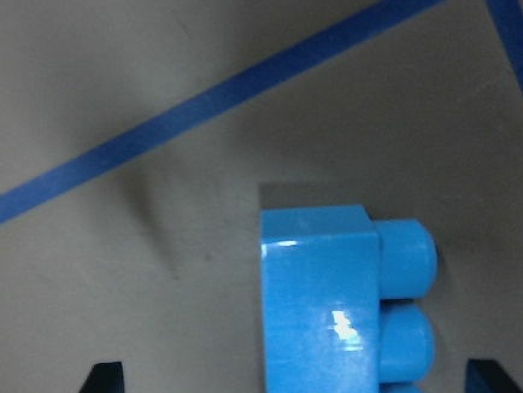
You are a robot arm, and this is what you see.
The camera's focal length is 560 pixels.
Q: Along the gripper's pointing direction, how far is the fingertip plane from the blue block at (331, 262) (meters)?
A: Something like 0.02 m.
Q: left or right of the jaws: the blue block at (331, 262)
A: From what I can see, right.
